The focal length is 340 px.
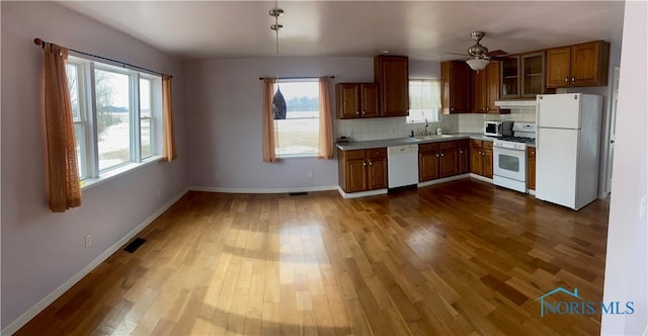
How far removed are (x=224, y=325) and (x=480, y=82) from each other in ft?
20.4

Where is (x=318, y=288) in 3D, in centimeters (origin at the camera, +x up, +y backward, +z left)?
(-100, -279, 5)

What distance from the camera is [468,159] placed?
662 centimetres

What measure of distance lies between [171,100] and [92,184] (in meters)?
2.31

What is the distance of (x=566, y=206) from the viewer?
15.4ft

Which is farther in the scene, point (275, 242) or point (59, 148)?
point (275, 242)

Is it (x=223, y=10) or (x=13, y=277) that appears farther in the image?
(x=223, y=10)

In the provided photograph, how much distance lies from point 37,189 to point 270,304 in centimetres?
198

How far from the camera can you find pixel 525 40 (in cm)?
457

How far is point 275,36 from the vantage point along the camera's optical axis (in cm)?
413

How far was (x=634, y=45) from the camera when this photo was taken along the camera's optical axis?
154 cm

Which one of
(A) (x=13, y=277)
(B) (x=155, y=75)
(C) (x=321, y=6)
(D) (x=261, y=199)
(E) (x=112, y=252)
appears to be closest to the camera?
(A) (x=13, y=277)

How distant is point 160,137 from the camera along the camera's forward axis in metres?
5.15

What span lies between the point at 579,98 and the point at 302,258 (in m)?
4.10

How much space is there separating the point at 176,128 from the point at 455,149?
5.01 m

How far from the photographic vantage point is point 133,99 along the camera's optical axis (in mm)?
4387

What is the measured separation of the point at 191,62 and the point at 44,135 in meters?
3.55

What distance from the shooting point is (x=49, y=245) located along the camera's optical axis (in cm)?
266

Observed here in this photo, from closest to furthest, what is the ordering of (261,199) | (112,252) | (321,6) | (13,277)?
(13,277)
(321,6)
(112,252)
(261,199)

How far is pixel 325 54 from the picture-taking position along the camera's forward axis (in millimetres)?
5523

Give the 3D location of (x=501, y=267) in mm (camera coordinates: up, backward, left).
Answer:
(-900, -3051, -1604)

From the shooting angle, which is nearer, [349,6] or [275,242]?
[349,6]

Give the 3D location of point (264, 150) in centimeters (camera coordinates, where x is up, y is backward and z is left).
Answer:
(31, -585, 103)
